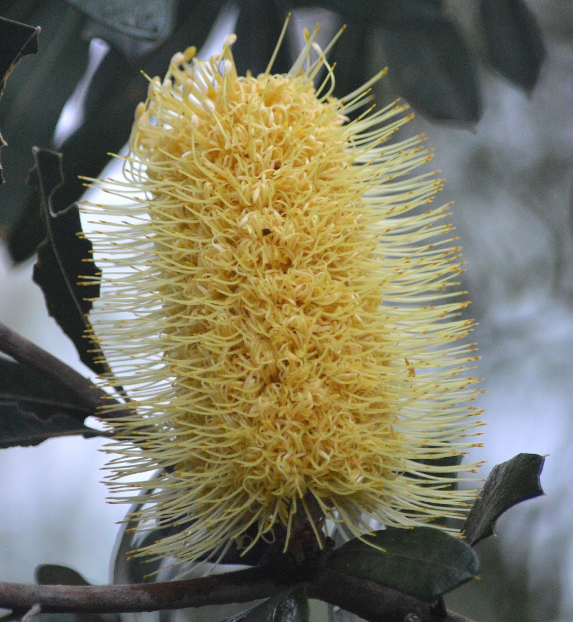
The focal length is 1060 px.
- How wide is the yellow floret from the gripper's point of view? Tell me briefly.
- Just about 7.4 cm.
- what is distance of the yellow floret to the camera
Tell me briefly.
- Roughly 21.0 cm from the viewpoint.
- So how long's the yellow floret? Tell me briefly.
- Approximately 10.5 cm.
